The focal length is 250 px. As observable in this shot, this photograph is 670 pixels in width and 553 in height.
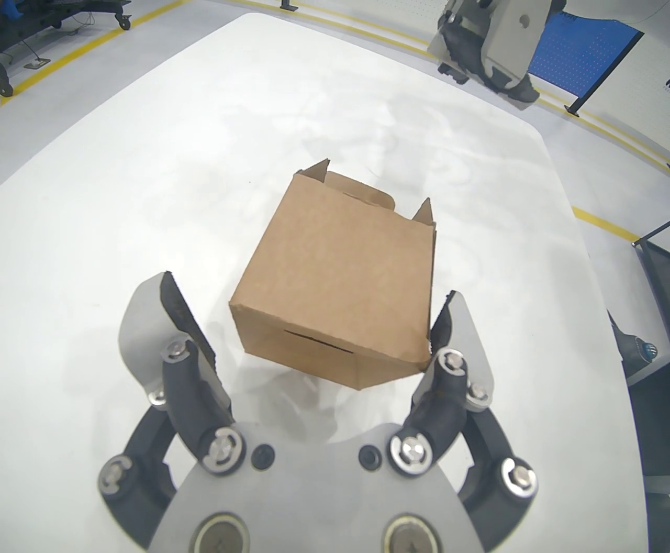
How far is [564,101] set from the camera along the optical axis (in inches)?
86.30

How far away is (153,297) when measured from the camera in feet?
0.272

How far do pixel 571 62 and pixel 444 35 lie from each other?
3.330 meters

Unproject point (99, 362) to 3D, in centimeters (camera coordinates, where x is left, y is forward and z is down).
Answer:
(12.8, 13.8, 4.7)

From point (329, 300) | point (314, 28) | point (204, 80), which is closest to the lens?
point (329, 300)

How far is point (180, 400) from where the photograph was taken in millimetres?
64

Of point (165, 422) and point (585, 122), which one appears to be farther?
point (585, 122)

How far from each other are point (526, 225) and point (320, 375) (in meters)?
0.314

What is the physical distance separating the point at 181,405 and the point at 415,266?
10.4 cm

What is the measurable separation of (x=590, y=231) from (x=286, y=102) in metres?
1.926

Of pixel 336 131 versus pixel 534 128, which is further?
pixel 534 128

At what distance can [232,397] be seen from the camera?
145mm

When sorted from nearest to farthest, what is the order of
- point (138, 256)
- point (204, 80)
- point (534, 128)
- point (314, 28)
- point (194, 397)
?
point (194, 397), point (138, 256), point (204, 80), point (534, 128), point (314, 28)

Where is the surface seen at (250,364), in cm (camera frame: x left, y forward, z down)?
(4.4, 15.6, 5.2)

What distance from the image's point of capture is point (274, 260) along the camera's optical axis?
104 millimetres

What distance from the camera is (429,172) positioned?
0.299 m

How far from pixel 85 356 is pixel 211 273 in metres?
0.087

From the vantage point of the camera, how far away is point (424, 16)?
197.0cm

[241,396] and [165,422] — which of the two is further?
[241,396]

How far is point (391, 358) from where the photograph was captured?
0.096m

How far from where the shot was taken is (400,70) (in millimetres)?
429

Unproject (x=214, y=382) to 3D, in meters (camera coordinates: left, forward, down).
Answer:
(0.034, 0.080, 0.033)

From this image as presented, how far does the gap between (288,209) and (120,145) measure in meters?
0.214
